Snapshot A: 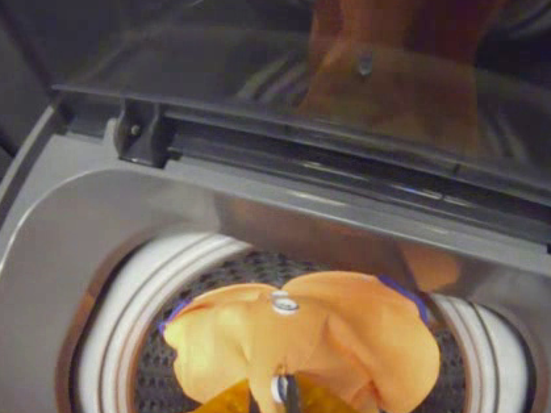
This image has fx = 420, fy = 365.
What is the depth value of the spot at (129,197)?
roughly 0.224 meters
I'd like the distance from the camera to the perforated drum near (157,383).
roughly 0.220 meters
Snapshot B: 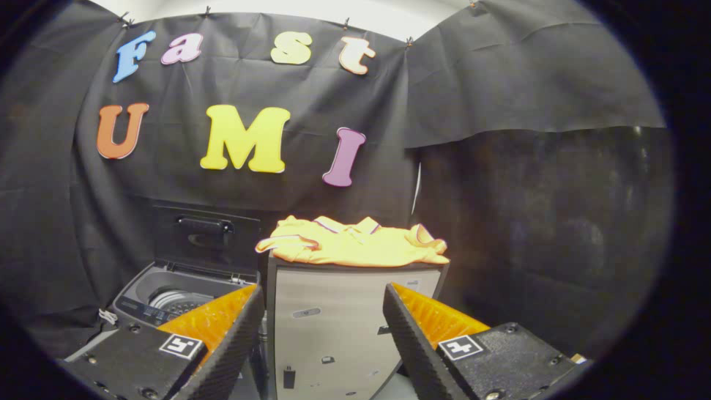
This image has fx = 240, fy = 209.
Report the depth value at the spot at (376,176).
roughly 1.064 meters
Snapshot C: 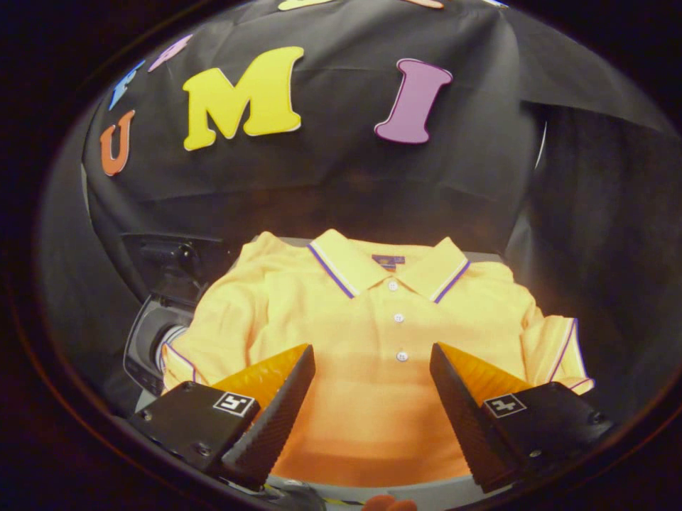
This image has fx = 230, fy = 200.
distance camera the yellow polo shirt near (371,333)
roughly 0.170 meters
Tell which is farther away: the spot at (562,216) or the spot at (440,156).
the spot at (440,156)
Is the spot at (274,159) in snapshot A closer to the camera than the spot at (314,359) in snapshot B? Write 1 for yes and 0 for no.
1
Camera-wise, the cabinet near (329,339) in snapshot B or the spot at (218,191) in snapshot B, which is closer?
the cabinet near (329,339) in snapshot B
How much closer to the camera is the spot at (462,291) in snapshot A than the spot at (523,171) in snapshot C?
0.227 meters
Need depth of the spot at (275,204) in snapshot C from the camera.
roughly 0.627 meters
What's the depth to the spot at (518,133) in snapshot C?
roughly 0.366 meters
